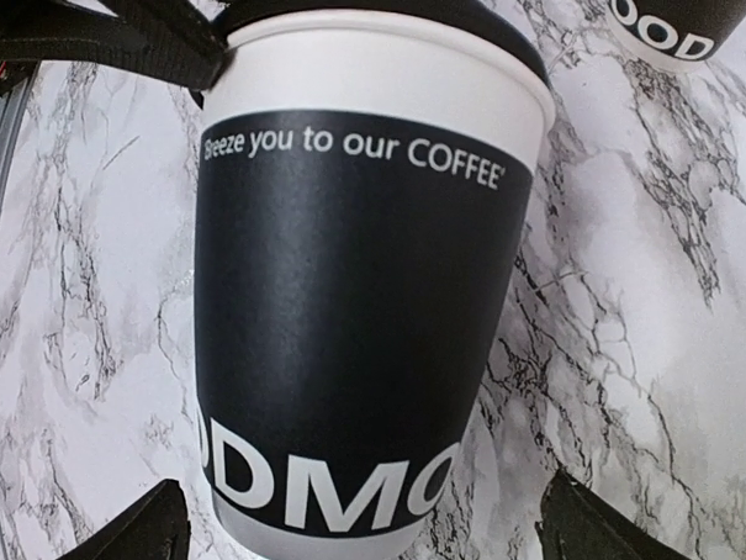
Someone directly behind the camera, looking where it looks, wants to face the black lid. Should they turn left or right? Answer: right
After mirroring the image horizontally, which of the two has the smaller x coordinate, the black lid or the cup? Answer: the black lid
